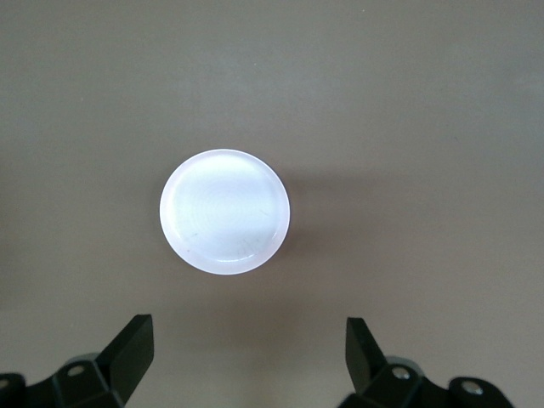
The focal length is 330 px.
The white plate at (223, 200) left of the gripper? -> Yes
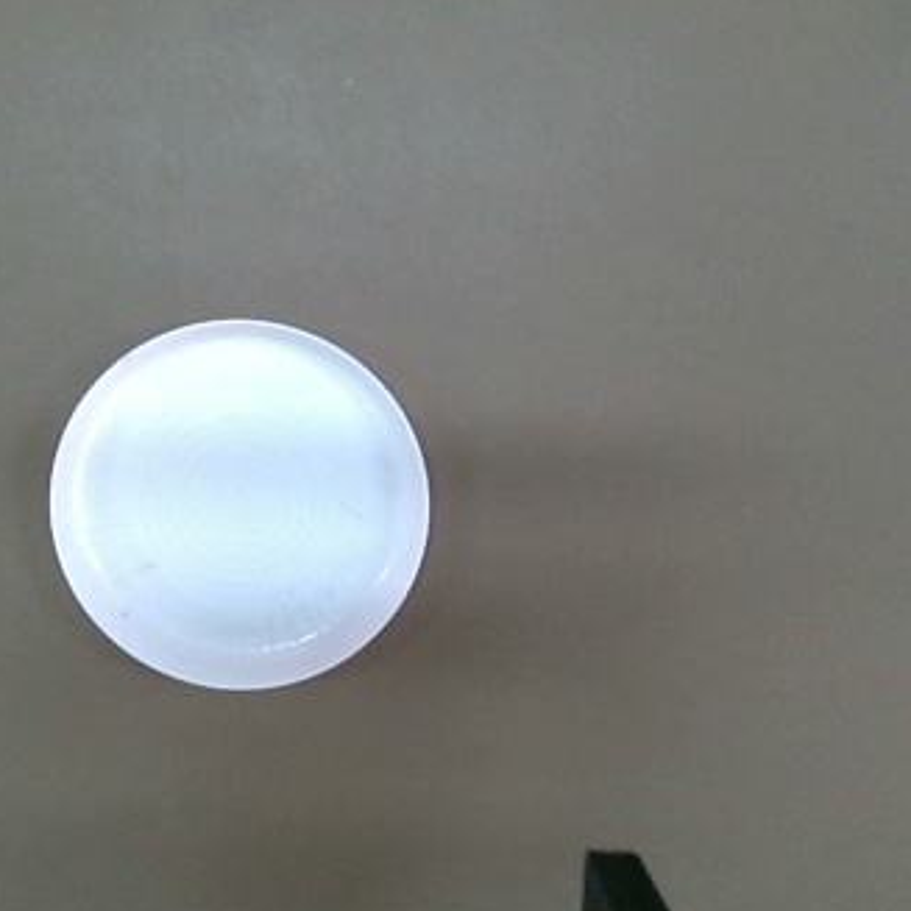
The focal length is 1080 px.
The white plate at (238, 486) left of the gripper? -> Yes
